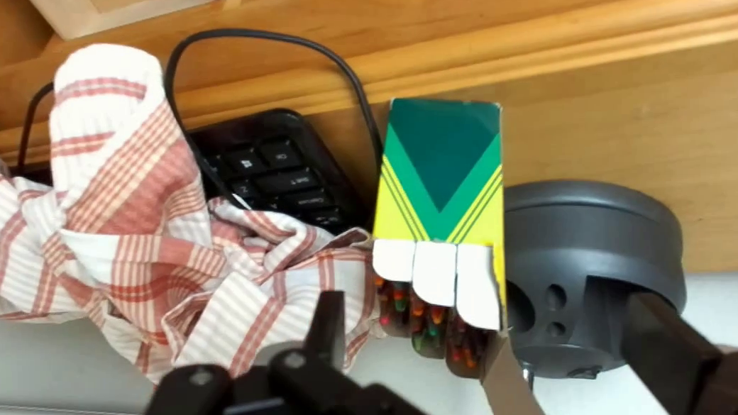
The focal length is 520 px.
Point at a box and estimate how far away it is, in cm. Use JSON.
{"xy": [438, 217], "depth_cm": 23.4}
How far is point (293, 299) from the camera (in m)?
0.27
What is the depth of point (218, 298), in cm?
25.9
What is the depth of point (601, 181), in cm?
31.2
